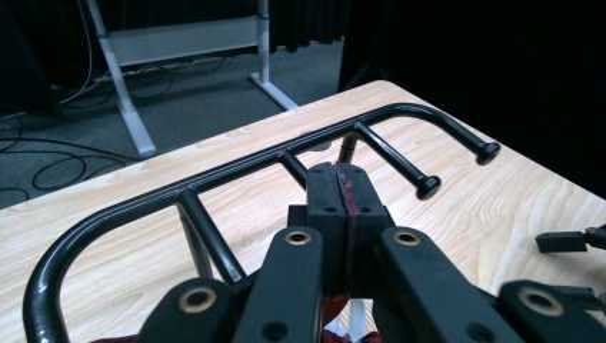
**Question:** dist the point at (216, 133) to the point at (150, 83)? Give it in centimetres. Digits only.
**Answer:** 60.9

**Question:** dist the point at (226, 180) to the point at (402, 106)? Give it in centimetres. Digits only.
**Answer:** 10.4

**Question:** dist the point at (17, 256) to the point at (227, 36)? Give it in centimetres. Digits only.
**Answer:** 148.0

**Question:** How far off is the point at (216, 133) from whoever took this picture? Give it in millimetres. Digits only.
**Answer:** 1467

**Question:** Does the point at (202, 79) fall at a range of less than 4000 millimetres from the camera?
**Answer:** Yes.

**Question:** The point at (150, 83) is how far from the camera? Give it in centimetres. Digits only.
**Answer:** 173.5

